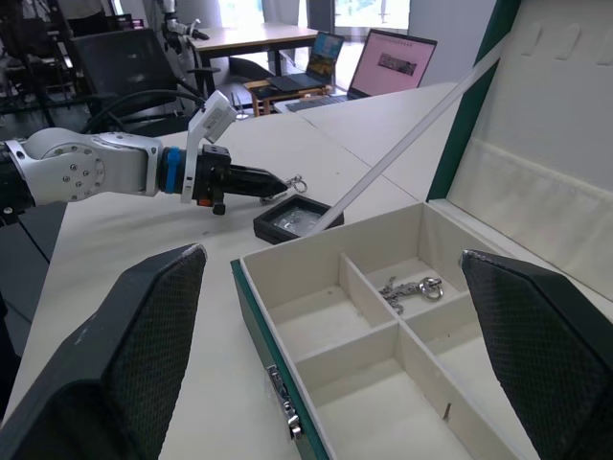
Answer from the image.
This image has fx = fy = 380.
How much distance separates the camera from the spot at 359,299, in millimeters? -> Approximately 292 mm.
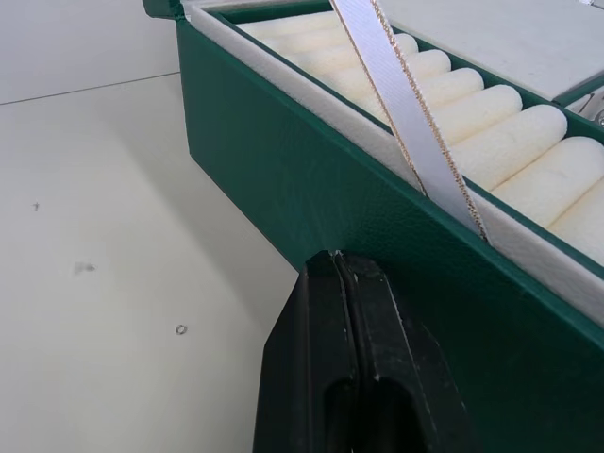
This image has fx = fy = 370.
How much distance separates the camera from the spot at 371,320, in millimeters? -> Approximately 63 mm.
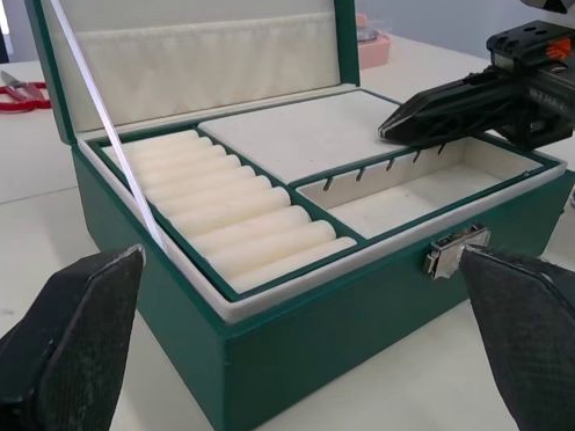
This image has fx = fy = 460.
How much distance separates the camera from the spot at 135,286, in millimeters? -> Approximately 95 mm.
